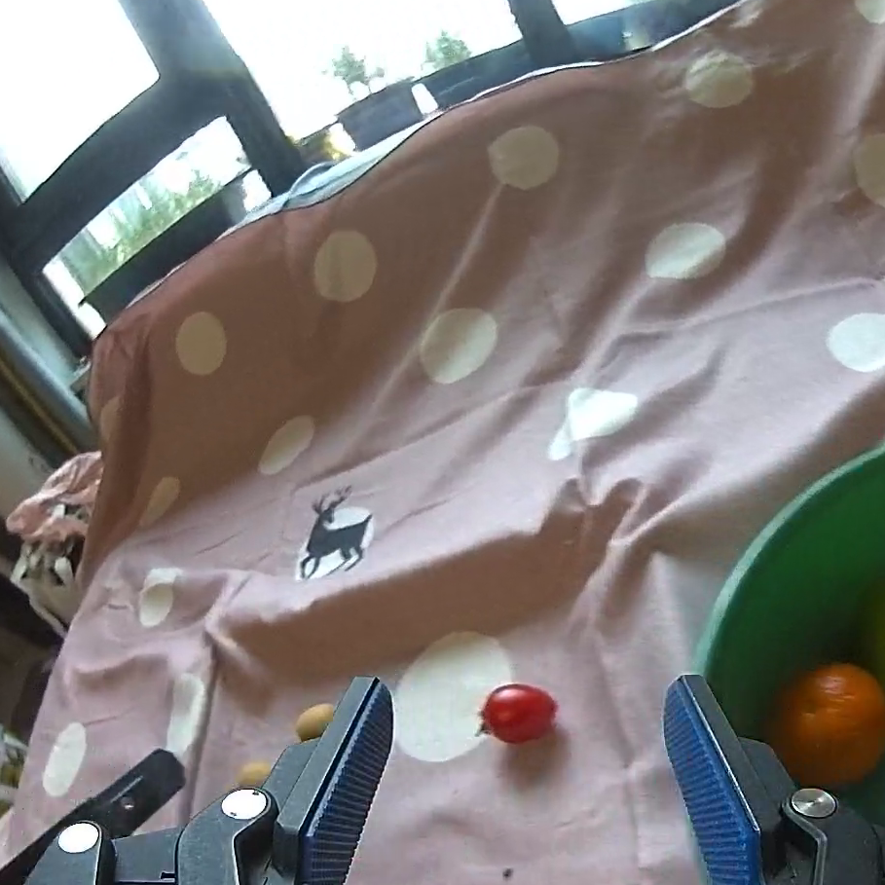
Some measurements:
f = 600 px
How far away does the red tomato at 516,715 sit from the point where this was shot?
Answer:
Maybe 23.7 centimeters.
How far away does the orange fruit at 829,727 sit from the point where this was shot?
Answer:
Maybe 16.4 centimeters.
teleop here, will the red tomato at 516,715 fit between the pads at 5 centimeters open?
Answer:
Yes.
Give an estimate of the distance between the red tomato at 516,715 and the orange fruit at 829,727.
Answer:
~12.4 centimeters
